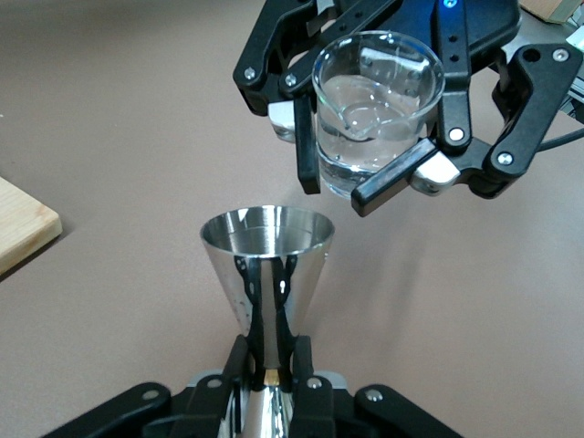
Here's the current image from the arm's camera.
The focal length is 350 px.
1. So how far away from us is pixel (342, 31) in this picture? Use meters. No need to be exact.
0.17 meters
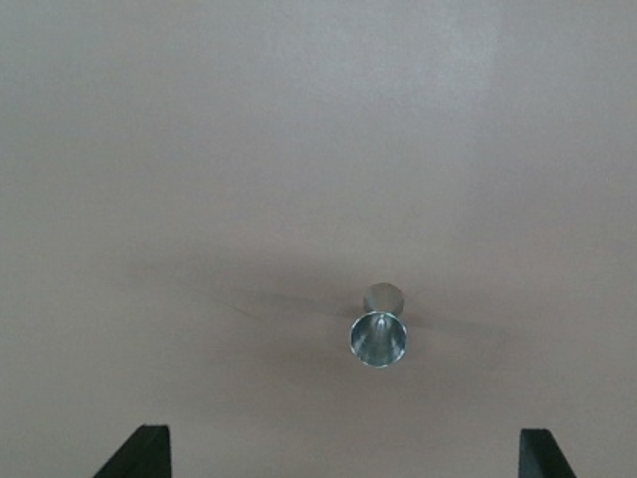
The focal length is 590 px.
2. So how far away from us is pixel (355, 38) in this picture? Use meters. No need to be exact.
0.56 meters
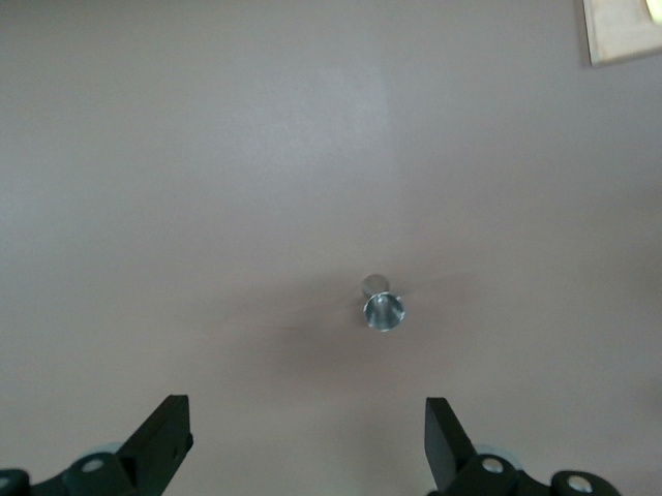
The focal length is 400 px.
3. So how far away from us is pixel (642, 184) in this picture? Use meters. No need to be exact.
0.57 meters
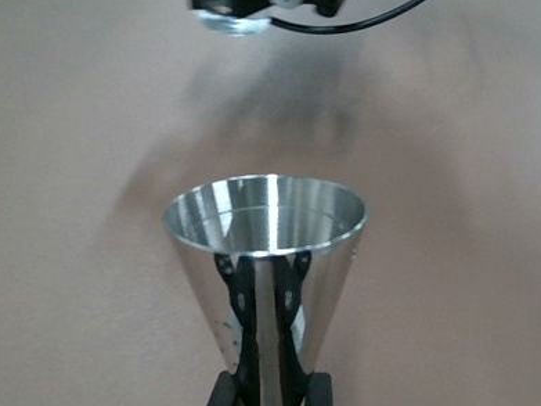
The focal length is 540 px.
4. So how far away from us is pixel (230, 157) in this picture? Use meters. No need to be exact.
0.39 meters
